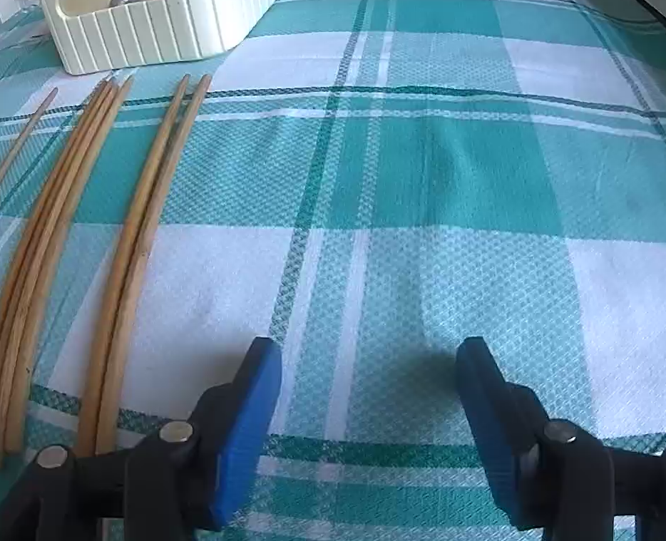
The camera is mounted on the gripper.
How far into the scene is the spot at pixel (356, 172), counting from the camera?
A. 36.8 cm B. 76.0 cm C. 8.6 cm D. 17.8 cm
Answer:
D.
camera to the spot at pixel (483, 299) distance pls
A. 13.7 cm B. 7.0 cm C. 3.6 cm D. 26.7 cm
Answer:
A.
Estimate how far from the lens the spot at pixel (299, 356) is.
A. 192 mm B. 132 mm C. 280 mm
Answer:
B.
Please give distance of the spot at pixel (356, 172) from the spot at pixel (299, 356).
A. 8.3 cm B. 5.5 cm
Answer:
A.
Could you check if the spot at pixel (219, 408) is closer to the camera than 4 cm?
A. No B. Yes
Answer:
A.
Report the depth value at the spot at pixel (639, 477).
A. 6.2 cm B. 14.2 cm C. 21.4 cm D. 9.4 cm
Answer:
A.
